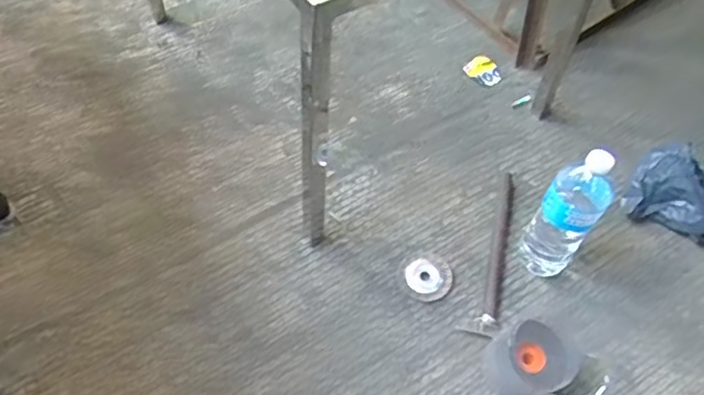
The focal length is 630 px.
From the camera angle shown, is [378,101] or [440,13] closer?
[378,101]

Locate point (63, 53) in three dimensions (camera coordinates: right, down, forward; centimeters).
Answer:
(-55.3, -27.5, 121.2)

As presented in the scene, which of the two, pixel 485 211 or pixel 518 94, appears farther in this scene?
pixel 518 94

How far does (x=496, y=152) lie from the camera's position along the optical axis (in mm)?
1102

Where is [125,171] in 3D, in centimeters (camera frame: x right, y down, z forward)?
(-38.3, -4.4, 107.2)

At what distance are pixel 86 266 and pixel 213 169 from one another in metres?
0.256

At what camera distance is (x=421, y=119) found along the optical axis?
3.752ft

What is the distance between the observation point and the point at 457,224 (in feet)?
3.355

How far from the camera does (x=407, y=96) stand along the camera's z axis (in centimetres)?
117.5

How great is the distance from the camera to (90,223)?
99.8 cm

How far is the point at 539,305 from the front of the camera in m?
0.956

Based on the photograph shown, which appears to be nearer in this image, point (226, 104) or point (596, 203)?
point (596, 203)

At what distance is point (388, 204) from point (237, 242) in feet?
0.830

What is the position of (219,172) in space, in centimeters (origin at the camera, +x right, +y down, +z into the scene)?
(-22.6, -4.3, 107.7)

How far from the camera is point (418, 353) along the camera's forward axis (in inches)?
36.04

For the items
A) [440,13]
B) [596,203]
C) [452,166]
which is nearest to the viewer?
[596,203]

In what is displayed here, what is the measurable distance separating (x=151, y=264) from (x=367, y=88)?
1.694 feet

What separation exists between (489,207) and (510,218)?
37 millimetres

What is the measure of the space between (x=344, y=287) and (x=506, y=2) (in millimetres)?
640

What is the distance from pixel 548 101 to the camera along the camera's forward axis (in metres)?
1.142

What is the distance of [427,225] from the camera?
3.367ft

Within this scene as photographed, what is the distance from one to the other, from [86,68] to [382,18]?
57.7cm

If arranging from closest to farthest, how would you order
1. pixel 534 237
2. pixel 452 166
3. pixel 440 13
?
pixel 534 237, pixel 452 166, pixel 440 13
